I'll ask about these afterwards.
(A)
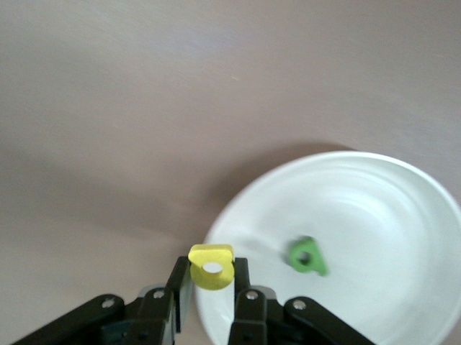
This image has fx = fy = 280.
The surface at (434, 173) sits 21 cm from the camera.
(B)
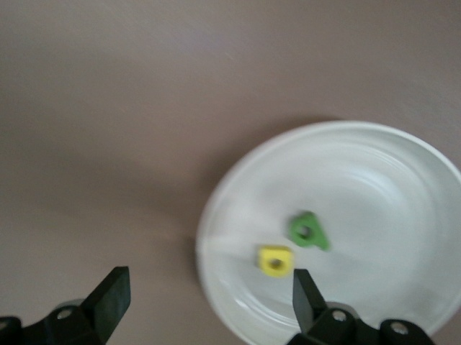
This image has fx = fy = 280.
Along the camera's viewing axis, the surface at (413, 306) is 22 cm out.
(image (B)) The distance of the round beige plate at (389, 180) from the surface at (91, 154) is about 23 cm.
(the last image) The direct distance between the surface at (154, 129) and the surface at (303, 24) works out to 13 cm.
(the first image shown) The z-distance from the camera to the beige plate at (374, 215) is 21 cm.
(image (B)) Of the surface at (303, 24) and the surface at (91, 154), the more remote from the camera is the surface at (91, 154).
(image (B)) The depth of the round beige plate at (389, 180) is 20 cm.
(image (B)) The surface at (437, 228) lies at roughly 21 cm from the camera.
